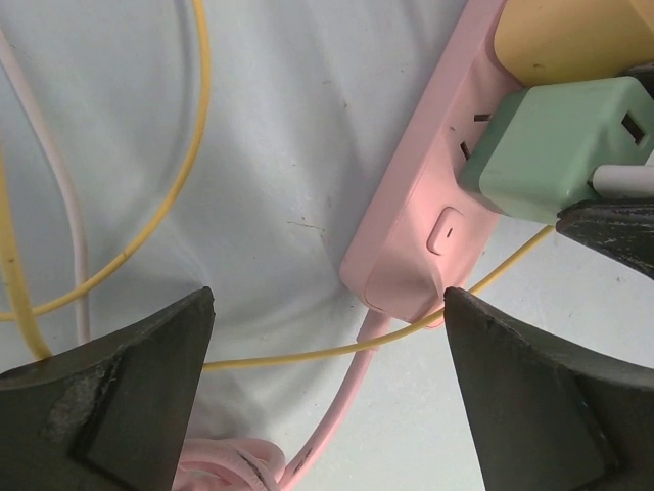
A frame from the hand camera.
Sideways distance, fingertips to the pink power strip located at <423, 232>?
Right: 38 millimeters
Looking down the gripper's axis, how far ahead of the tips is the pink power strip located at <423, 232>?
Around 15 millimeters
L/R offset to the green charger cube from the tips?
Right: 68 millimeters
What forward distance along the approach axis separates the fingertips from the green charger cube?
Around 17 millimeters
